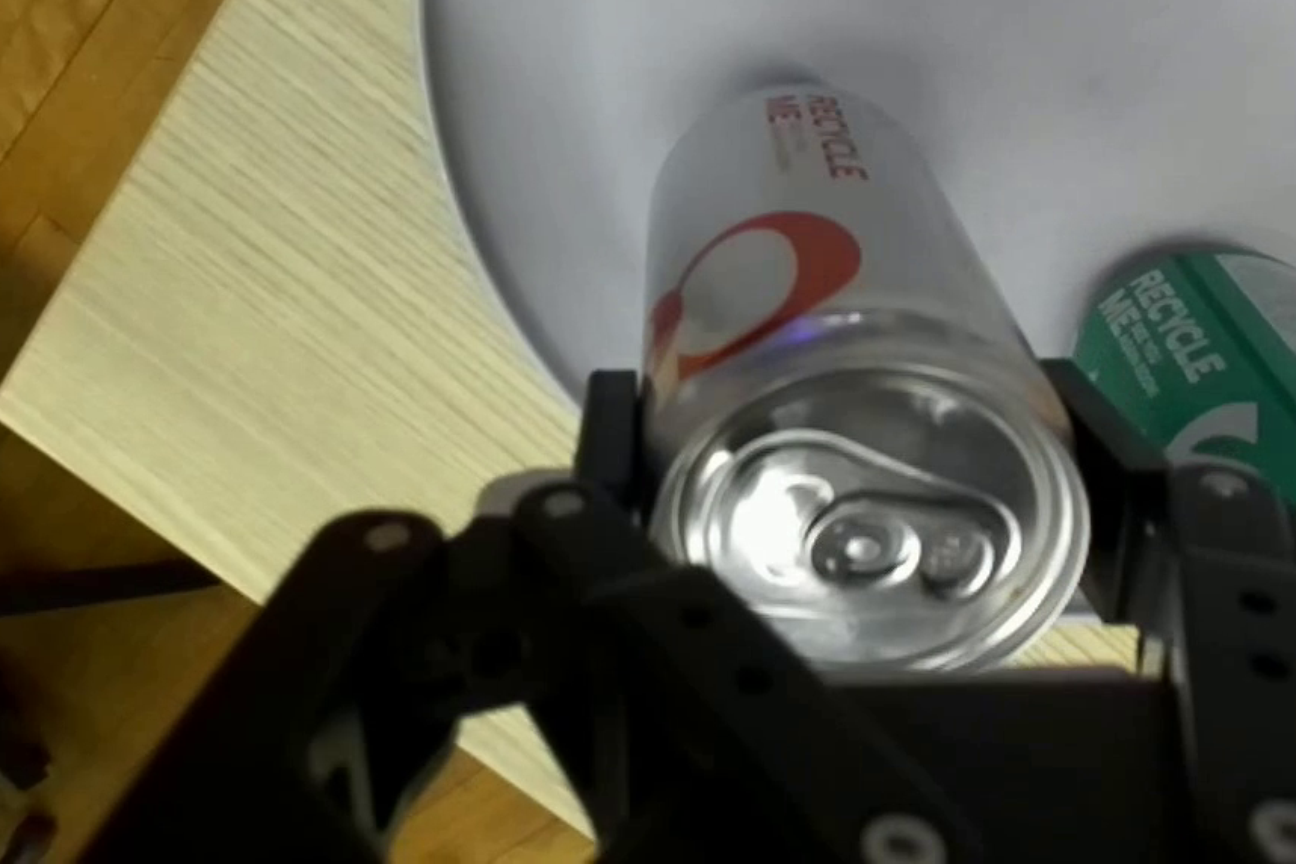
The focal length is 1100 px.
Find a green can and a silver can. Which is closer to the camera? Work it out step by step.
Green can: pixel (1225, 352), depth ≈ 19.4 cm
Silver can: pixel (855, 420), depth ≈ 13.5 cm
Comparison: 13.5 < 19.4
Closer to the camera: silver can
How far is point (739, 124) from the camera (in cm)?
20.5
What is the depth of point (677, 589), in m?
0.096
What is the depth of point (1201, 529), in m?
0.114
